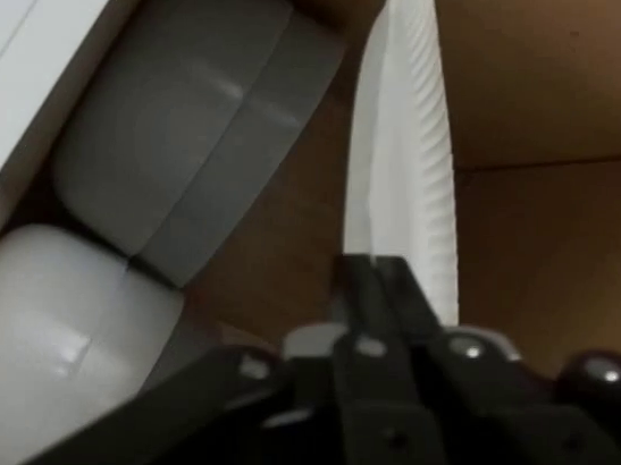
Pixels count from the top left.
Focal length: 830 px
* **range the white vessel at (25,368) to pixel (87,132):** 11.9 cm
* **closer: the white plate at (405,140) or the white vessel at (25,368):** the white plate
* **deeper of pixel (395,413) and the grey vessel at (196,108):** the grey vessel at (196,108)
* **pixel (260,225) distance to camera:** 60.4 cm
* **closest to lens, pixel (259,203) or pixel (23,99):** pixel (23,99)
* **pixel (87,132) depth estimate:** 40.4 cm
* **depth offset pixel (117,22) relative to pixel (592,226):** -8.1 cm
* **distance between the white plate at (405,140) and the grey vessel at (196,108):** 23.0 cm
